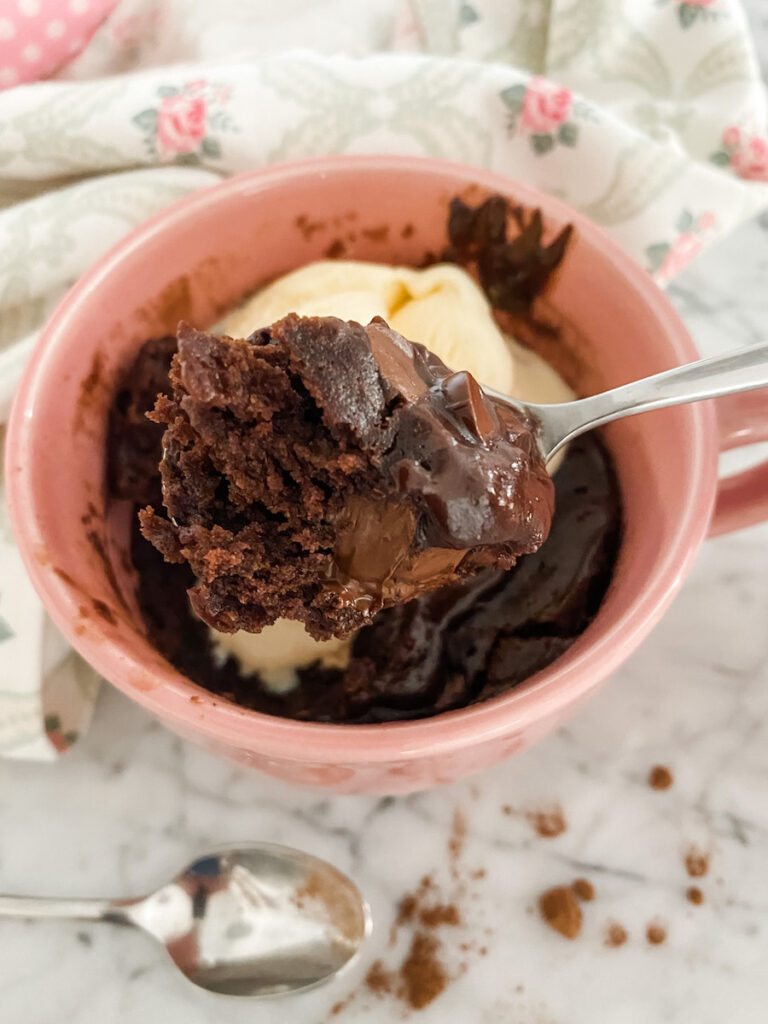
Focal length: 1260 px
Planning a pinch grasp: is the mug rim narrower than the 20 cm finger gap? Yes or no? Yes.
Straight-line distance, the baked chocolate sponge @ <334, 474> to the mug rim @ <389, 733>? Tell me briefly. Just about 3.5 cm.
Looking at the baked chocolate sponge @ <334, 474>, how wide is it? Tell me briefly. I'd estimate 5.2 cm.
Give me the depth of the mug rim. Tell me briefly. Around 16.5 cm.
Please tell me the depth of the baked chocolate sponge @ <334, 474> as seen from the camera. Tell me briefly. Roughly 16.7 cm.
